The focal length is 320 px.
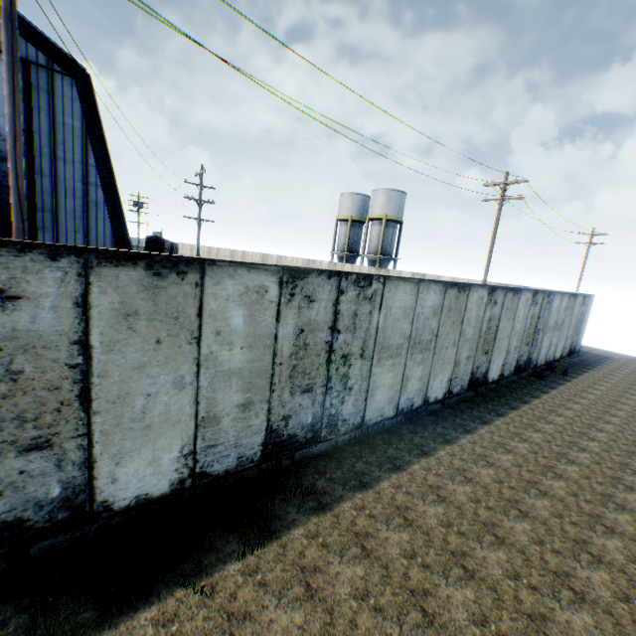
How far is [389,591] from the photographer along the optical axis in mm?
3988

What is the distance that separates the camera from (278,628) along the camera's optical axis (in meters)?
3.46

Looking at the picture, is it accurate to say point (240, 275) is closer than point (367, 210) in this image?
Yes

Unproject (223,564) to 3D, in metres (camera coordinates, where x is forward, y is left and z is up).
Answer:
(4.07, 1.22, -3.16)

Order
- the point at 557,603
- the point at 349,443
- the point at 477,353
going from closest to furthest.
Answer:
the point at 557,603, the point at 349,443, the point at 477,353

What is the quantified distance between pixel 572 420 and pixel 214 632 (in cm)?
1107

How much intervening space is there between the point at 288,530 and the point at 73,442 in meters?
3.11

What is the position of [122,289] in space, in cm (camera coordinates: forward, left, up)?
(365, 224, 33)

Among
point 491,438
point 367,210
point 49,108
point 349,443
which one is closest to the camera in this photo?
point 349,443

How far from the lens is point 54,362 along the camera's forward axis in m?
3.40

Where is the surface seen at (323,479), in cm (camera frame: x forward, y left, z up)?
(588, -10, -298)

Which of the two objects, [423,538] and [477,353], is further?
[477,353]

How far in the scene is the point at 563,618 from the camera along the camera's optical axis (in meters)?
3.92

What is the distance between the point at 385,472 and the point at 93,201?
19.7 meters

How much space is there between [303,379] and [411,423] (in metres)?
4.22

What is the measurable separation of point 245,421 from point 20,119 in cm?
691

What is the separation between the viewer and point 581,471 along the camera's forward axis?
7141 millimetres

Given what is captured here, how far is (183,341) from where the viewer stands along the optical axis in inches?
166

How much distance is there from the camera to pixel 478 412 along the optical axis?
377 inches

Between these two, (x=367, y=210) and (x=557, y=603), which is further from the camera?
(x=367, y=210)

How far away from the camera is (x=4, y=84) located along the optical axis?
14.4 metres

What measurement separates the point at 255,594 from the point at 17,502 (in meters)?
2.86

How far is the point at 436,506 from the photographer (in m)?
5.54
